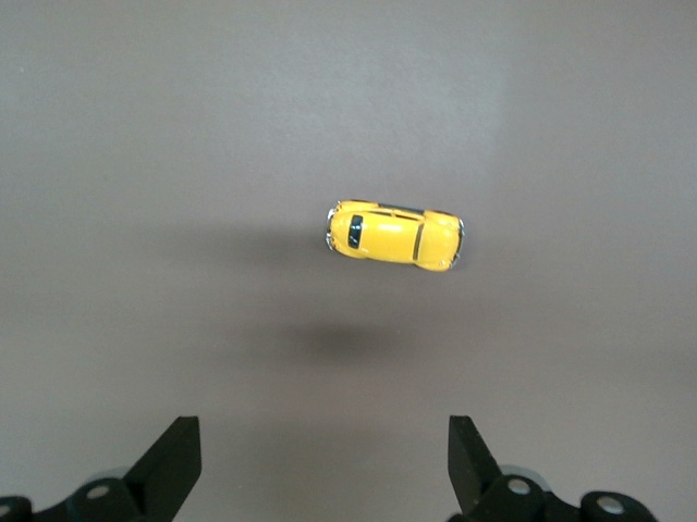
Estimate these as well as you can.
need width of the yellow car
Options: 0.029 m | 0.019 m | 0.065 m | 0.043 m
0.043 m
Length of the yellow car (longest side)?
Options: 0.031 m | 0.205 m | 0.058 m | 0.109 m
0.109 m
distance from camera to the yellow car?
Options: 0.327 m | 0.178 m | 0.602 m
0.327 m
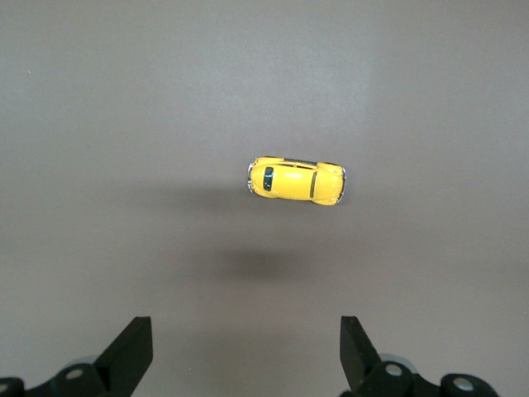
distance from camera to the yellow car?
Options: 0.348 m | 0.745 m | 0.163 m
0.348 m
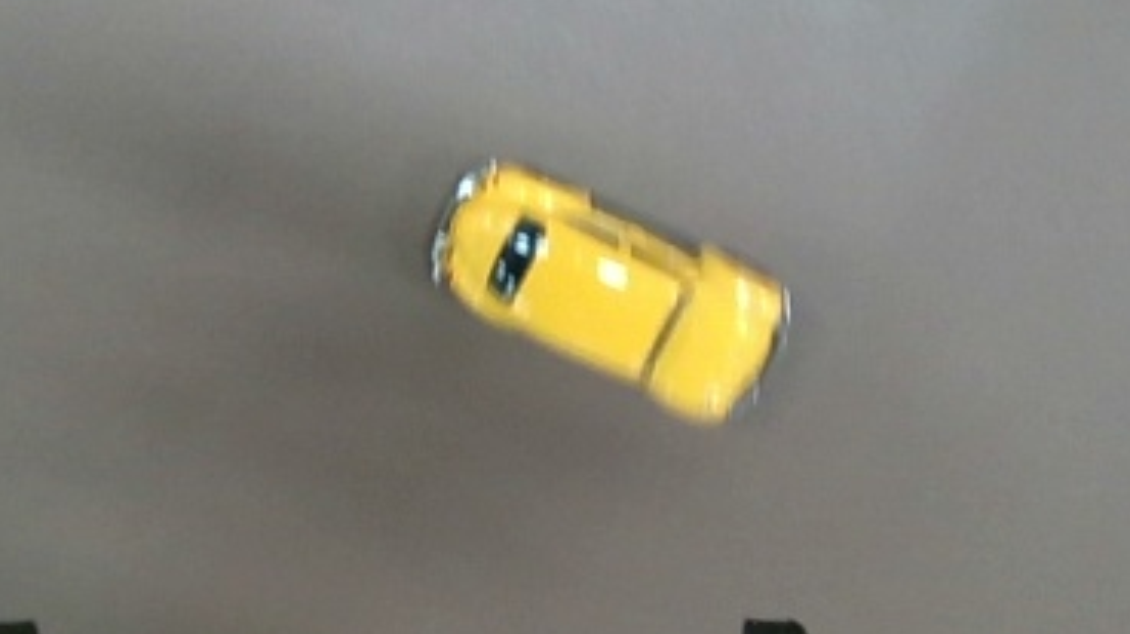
distance from camera to the yellow car?
Options: 0.352 m | 0.641 m | 0.106 m | 0.193 m
0.352 m
